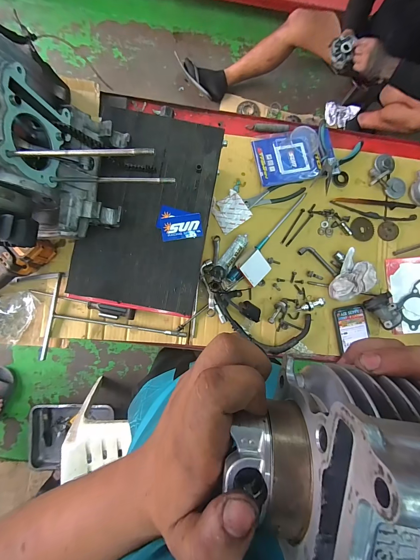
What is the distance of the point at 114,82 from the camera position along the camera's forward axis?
1.326 m

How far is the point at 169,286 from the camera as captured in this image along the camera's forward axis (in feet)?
1.536

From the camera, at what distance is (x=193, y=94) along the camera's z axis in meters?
1.392

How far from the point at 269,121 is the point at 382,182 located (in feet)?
1.082

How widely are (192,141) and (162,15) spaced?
1454 mm

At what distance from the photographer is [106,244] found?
1.540ft

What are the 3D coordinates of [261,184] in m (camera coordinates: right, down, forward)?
(0.130, -0.240, 0.654)

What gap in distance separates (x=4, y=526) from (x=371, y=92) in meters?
1.750

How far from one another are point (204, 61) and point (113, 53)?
1.580 ft

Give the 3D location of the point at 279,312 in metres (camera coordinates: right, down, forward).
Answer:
(0.167, 0.078, 0.626)

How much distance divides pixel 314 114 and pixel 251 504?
1.751 metres

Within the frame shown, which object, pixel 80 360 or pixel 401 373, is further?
pixel 80 360

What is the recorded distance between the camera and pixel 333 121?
4.611ft

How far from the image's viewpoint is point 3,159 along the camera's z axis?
11.43 inches

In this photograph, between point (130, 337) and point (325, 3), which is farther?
point (325, 3)

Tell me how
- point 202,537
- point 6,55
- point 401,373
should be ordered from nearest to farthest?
point 202,537 → point 401,373 → point 6,55

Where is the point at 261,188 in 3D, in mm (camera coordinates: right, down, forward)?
(131, -231, 655)

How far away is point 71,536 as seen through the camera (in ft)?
0.610

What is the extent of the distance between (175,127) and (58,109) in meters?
0.196

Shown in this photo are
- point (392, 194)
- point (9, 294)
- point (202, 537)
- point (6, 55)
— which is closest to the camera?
point (202, 537)

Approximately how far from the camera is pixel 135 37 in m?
1.394

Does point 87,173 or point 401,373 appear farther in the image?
point 87,173

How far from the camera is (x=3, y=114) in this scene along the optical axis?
28.8 centimetres
